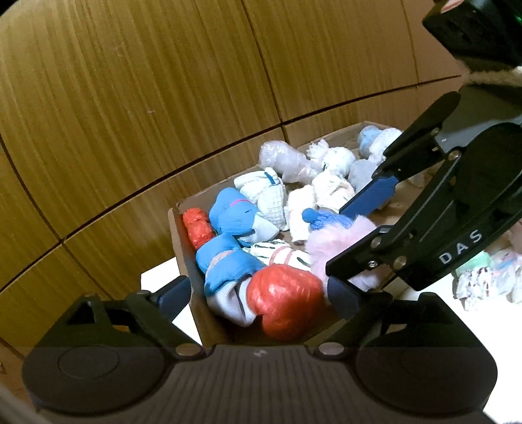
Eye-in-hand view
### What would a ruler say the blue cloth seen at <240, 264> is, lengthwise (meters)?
I'd put the blue cloth seen at <240, 264> at 0.038 m.

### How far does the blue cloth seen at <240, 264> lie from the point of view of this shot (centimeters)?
That's 15.7 cm.

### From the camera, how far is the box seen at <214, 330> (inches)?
Close to 5.5 in.

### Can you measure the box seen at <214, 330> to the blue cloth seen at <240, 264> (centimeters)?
Roughly 4.7 cm.

